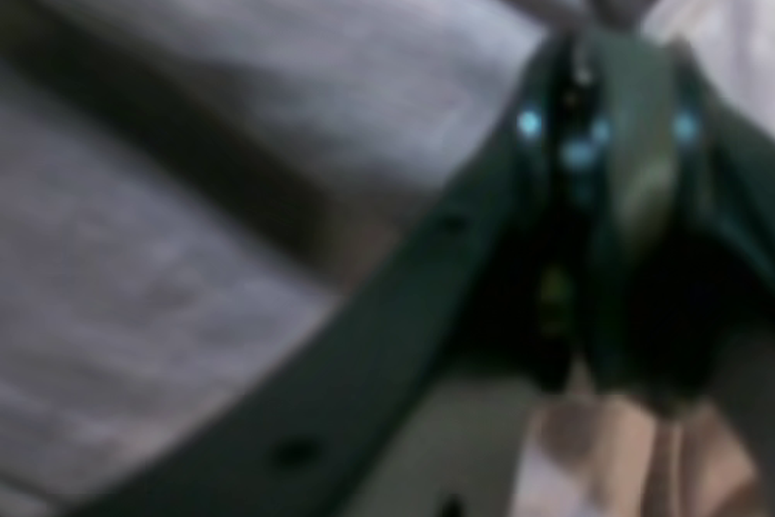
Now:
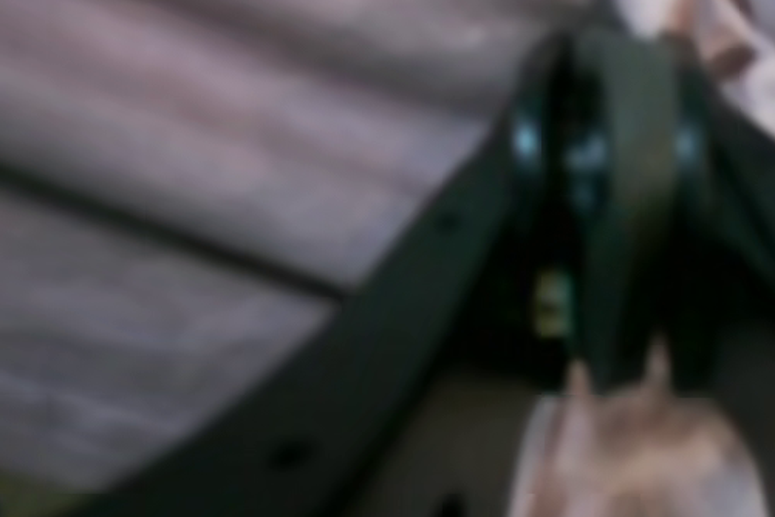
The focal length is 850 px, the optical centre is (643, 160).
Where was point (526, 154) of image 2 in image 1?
on the gripper
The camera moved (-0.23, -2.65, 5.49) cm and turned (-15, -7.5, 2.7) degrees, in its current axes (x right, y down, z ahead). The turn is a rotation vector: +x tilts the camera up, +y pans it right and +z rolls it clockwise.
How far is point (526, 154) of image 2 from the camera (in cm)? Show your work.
In image 1: it moves with the camera, so can't triangulate
Depth by eye: about 9.3 cm
